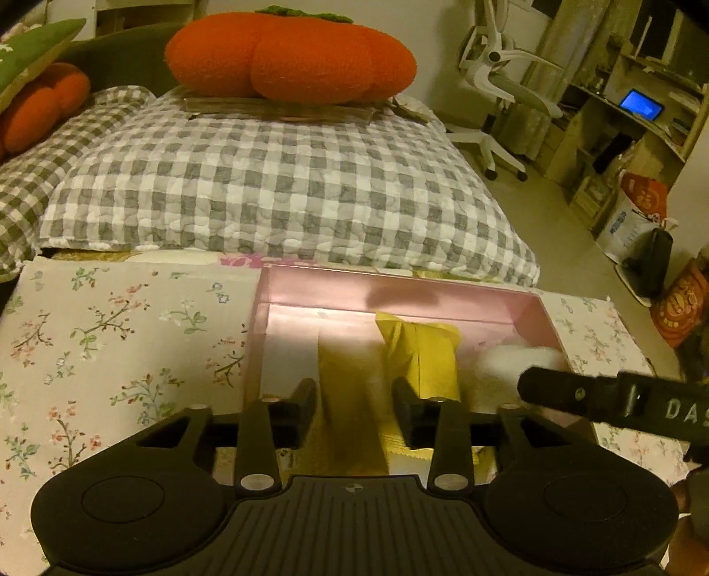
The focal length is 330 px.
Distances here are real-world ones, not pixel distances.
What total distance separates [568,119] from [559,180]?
438 mm

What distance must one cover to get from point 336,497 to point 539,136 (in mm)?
2342

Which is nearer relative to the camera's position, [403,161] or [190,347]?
[190,347]

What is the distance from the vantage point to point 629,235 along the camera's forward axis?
1141mm

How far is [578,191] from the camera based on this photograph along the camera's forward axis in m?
1.516

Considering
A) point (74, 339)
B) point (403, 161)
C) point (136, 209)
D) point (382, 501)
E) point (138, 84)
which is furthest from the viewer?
point (138, 84)

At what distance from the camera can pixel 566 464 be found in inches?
2.27

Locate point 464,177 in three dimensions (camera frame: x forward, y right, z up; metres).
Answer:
(0.368, 0.133, 0.158)

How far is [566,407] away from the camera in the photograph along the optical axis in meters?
0.114

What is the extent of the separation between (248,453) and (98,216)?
11.99 inches

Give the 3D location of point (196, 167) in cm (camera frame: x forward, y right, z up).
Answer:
(26.6, -14.9, 13.1)

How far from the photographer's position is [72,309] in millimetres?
207

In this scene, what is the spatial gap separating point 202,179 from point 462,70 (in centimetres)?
157.6

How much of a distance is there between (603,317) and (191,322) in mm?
505

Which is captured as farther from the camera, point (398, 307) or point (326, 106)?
point (326, 106)

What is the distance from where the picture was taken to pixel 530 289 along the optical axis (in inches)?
14.46

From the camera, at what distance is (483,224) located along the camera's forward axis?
0.339 m

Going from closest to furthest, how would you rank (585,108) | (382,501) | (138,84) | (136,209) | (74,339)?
(382,501) < (74,339) < (136,209) < (138,84) < (585,108)

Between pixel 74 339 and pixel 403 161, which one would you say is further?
pixel 403 161

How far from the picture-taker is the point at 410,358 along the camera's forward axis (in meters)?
0.209

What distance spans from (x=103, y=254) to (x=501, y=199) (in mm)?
1480

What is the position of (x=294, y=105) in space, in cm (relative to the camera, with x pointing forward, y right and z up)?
(35.2, -7.5, 25.0)

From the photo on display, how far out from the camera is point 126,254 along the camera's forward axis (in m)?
0.260
